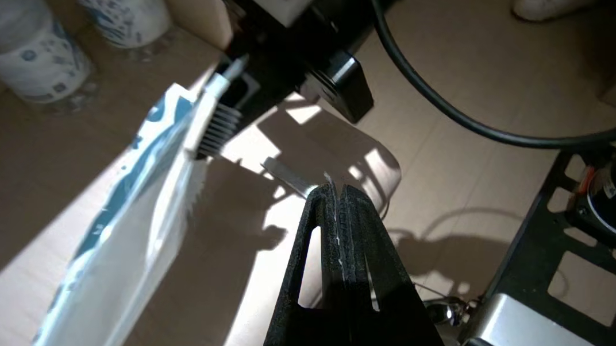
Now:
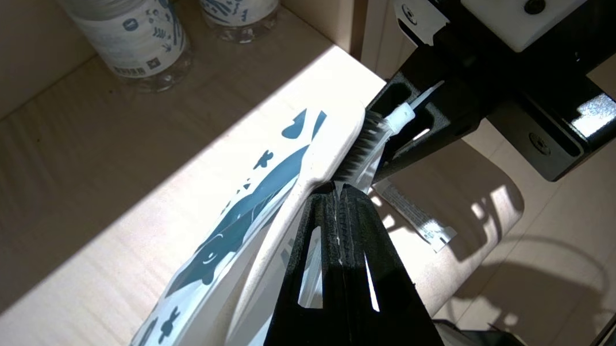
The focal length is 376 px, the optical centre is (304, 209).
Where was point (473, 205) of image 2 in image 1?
[351, 168]
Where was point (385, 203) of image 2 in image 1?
[276, 178]
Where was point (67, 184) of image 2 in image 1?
out of view
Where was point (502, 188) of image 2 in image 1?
[374, 151]
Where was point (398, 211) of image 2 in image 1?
[287, 183]
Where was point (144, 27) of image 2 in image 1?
[43, 56]
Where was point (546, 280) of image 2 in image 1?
[490, 247]
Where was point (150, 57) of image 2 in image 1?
[55, 82]
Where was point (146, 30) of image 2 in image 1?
[45, 59]
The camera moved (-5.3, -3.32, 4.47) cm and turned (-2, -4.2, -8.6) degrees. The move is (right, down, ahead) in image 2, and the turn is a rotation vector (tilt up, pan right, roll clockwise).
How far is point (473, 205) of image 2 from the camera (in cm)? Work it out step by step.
Same point in image 1: (351, 168)
Lens distortion: small
Corrected for the turn = (351, 168) rotated by (2, 4.2, 8.6) degrees = (386, 164)
Parallax in x = 386 - 473 = -87 px
Pixels from centre = 386 - 304 = 82 px
Depth = (focal length * move right - pixels from centre * move ahead) / parallax = (376 * (-5.3) - 82 * 4.47) / (-87) = (-1992.8 - 366.54) / (-87) = -2359.34 / (-87) = 27.1 cm
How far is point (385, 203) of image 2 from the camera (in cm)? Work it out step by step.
Same point in image 1: (276, 178)
Lens distortion: small
Corrected for the turn = (276, 178) rotated by (2, 4.2, 8.6) degrees = (309, 163)
Parallax in x = 309 - 385 = -76 px
Pixels from centre = 309 - 304 = 5 px
Depth = (focal length * move right - pixels from centre * move ahead) / parallax = (376 * (-5.3) - 5 * 4.47) / (-76) = (-1992.8 - 22.35) / (-76) = -2015.15 / (-76) = 26.5 cm
